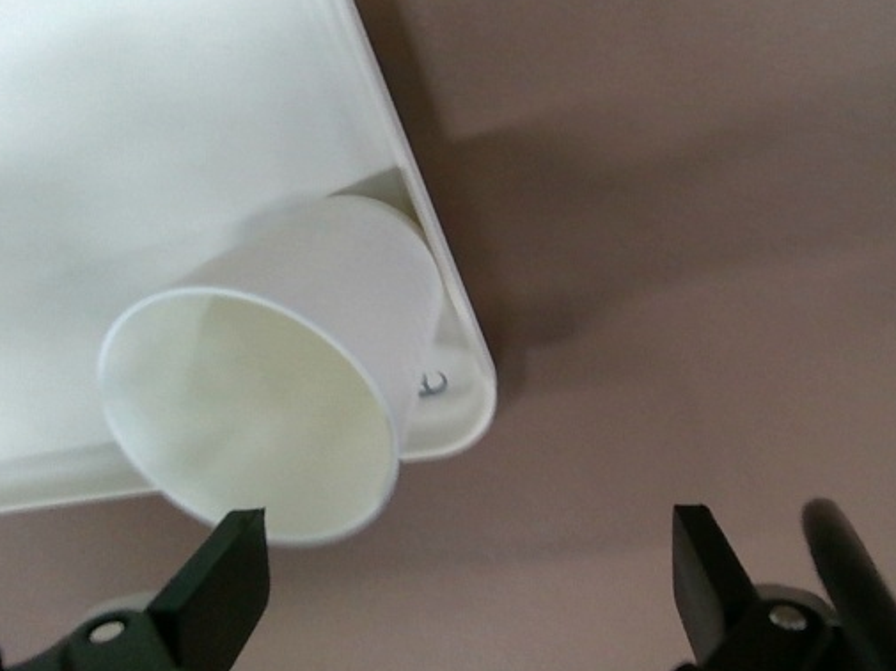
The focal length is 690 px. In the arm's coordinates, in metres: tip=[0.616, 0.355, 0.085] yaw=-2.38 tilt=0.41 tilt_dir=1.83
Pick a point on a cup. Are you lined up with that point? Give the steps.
Cup: at (233, 419)
Spot straight below the gripper: (531, 327)
Gap right in the picture ≈ -0.065 m
Gap up in the picture ≈ 0.012 m, after correcting for the viewing angle (in raw pixels, the point is below the landing spot)
Picture right, in the arm's axes = (cos(yaw), sin(yaw)) = (cos(-2.38), sin(-2.38)) = (-0.724, -0.690)
Picture up, in the arm's axes = (-sin(yaw), cos(yaw)) = (0.690, -0.724)
Move = gap right × picture right + gap up × picture up = -0.065 × (-0.724, -0.690) + 0.012 × (0.690, -0.724) = (0.055, 0.036) m
Target = tip + move = (0.616, 0.355) + (0.055, 0.036) = (0.671, 0.391) m
Length of the move = √(0.055² + 0.036²) = 0.066 m
Lined up (within 0.02 m)? 0.066 ≥ 0.02, so no
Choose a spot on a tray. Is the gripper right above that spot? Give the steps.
Tray: at (162, 78)
Spot straight below the gripper: (531, 327)
Gap right in the picture ≈ -0.117 m
Gap up in the picture ≈ 0.083 m
Picture right, in the arm's axes = (cos(yaw), sin(yaw)) = (cos(-2.38), sin(-2.38)) = (-0.724, -0.690)
Picture up, in the arm's axes = (-sin(yaw), cos(yaw)) = (0.690, -0.724)
Move = gap right × picture right + gap up × picture up = -0.117 × (-0.724, -0.690) + 0.083 × (0.690, -0.724) = (0.142, 0.021) m
Target = tip + move = (0.616, 0.355) + (0.142, 0.021) = (0.758, 0.376) m
Length of the move = √(0.142² + 0.021²) = 0.144 m
Lined up (within 0.02 m)? 0.144 ≥ 0.02, so no
